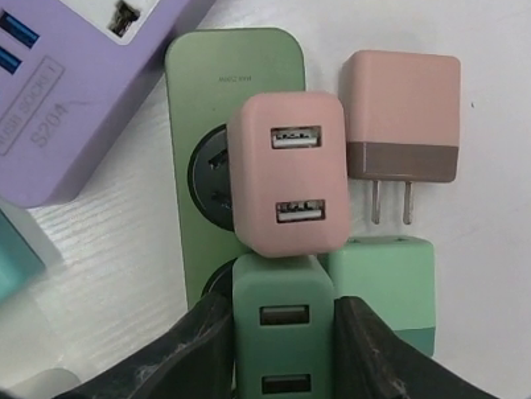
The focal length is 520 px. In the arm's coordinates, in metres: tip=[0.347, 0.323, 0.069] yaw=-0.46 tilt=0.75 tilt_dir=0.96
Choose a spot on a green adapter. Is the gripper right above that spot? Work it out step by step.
Green adapter: pixel (285, 293)
Where the gripper would land: (283, 305)
Gap right in the picture ≈ -0.003 m
Gap up in the picture ≈ 0.009 m
Picture right, in the arm's axes = (cos(yaw), sin(yaw)) = (cos(-0.46), sin(-0.46)) = (0.896, -0.444)
Picture up, in the arm's axes = (-sin(yaw), cos(yaw)) = (0.444, 0.896)
Move = gap right × picture right + gap up × picture up = -0.003 × (0.896, -0.444) + 0.009 × (0.444, 0.896) = (0.001, 0.009) m
Goal = tip + move = (0.347, 0.323) + (0.001, 0.009) = (0.348, 0.332) m
Length of the move = √(0.001² + 0.009²) = 0.009 m
Lined up (within 0.02 m)? 0.009 < 0.02, so yes
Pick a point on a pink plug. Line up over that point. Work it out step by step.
Pink plug: pixel (285, 135)
Where the gripper would land: (283, 305)
Gap right in the picture ≈ -0.002 m
Gap up in the picture ≈ 0.047 m
Picture right, in the arm's axes = (cos(yaw), sin(yaw)) = (cos(-0.46), sin(-0.46)) = (0.896, -0.444)
Picture up, in the arm's axes = (-sin(yaw), cos(yaw)) = (0.444, 0.896)
Move = gap right × picture right + gap up × picture up = -0.002 × (0.896, -0.444) + 0.047 × (0.444, 0.896) = (0.019, 0.043) m
Goal = tip + move = (0.347, 0.323) + (0.019, 0.043) = (0.366, 0.366) m
Length of the move = √(0.019² + 0.043²) = 0.047 m
Lined up before the move (within 0.02 m)? 0.047 ≥ 0.02, so no
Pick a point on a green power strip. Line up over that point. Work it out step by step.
Green power strip: pixel (218, 69)
Where the gripper would land: (283, 305)
Gap right in the picture ≈ -0.018 m
Gap up in the picture ≈ 0.070 m
Picture right, in the arm's axes = (cos(yaw), sin(yaw)) = (cos(-0.46), sin(-0.46)) = (0.896, -0.444)
Picture up, in the arm's axes = (-sin(yaw), cos(yaw)) = (0.444, 0.896)
Move = gap right × picture right + gap up × picture up = -0.018 × (0.896, -0.444) + 0.070 × (0.444, 0.896) = (0.015, 0.071) m
Goal = tip + move = (0.347, 0.323) + (0.015, 0.071) = (0.362, 0.394) m
Length of the move = √(0.015² + 0.071²) = 0.073 m
Lined up before the move (within 0.02 m)? 0.073 ≥ 0.02, so no
